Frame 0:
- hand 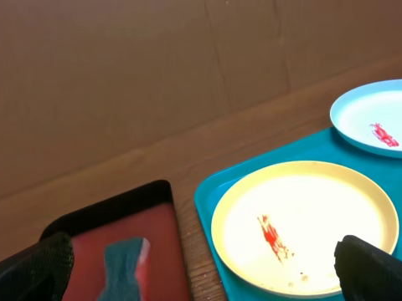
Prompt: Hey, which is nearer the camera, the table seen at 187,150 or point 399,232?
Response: point 399,232

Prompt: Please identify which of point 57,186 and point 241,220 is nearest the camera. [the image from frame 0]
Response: point 241,220

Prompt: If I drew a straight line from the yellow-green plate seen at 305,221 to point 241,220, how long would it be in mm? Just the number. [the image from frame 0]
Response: 72

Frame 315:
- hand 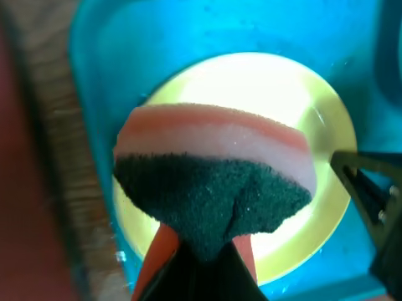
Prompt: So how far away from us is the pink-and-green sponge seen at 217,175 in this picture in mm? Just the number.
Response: 69

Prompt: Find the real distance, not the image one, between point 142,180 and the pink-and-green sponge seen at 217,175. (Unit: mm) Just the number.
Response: 20

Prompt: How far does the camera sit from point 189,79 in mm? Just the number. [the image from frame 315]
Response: 189

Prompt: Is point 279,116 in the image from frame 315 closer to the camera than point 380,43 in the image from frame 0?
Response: yes

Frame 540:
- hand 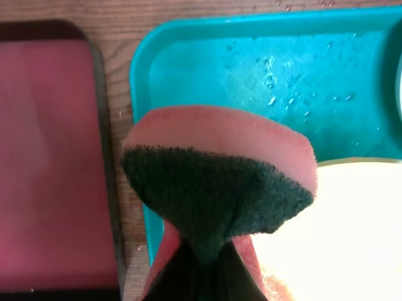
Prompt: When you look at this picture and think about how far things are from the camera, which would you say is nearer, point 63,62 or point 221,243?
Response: point 221,243

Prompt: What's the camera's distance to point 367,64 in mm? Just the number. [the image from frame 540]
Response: 241

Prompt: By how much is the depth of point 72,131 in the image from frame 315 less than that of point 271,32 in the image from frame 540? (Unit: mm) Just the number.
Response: 51

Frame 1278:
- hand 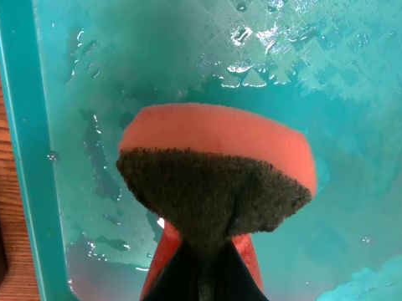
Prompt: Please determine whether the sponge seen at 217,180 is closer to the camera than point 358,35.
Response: yes

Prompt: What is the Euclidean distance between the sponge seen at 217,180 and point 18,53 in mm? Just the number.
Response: 134

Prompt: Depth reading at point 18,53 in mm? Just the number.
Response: 144

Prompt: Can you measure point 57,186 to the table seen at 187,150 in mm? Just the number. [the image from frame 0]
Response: 295

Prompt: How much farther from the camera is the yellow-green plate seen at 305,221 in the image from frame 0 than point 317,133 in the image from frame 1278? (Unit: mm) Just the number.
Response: 123

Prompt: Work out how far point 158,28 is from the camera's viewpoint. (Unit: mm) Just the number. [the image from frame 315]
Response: 178

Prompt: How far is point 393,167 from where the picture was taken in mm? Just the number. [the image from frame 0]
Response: 330

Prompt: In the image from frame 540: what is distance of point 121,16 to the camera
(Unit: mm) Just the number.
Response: 240

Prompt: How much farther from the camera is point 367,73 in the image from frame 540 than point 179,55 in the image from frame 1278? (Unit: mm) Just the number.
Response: 87

